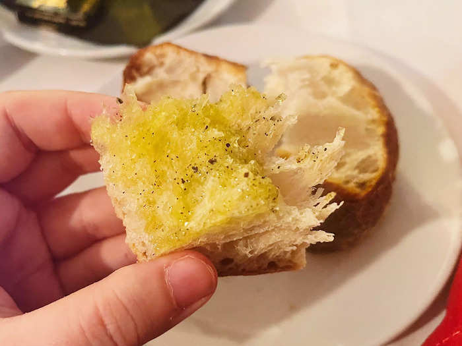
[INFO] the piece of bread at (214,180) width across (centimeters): 4.9
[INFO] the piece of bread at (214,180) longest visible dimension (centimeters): 7.3
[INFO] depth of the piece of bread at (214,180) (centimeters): 19.1
